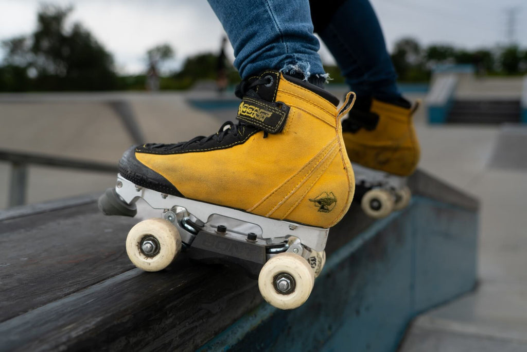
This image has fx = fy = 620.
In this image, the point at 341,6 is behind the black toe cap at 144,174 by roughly 7.7 in.
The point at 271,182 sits 25.1 in from the camera.
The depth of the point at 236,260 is 25.4 in.
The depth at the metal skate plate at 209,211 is 26.5 in.
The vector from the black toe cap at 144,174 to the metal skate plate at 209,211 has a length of 3.1 in.
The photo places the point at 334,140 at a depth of 25.1 in.
